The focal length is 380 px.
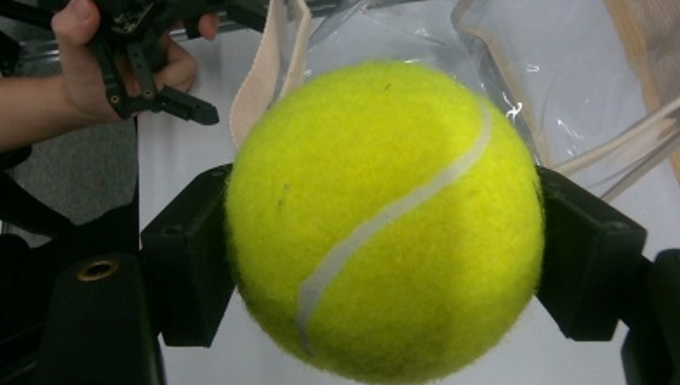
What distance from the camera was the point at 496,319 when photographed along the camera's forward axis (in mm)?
67

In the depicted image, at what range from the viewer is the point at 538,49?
0.373 m

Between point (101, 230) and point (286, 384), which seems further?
point (101, 230)

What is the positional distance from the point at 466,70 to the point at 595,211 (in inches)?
13.16

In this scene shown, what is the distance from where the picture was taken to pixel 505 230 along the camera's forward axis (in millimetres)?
67

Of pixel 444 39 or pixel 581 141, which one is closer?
pixel 581 141

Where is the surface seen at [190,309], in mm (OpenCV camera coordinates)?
(-29, 23, 74)

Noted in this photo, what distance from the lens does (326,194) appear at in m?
0.066

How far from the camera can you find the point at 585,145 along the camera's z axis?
337 mm

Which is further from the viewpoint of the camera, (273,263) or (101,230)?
(101,230)

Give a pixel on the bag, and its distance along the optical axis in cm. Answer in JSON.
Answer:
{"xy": [536, 39], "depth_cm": 37.8}

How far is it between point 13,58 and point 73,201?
77.8 centimetres

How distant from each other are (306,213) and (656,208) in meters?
0.385

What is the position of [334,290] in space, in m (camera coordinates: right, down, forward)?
(-0.001, 0.017, 0.064)

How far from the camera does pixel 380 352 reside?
2.58 inches

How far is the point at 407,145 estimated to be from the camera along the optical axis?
67mm

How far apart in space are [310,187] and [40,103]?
37.6 cm

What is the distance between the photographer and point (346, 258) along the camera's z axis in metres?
0.063
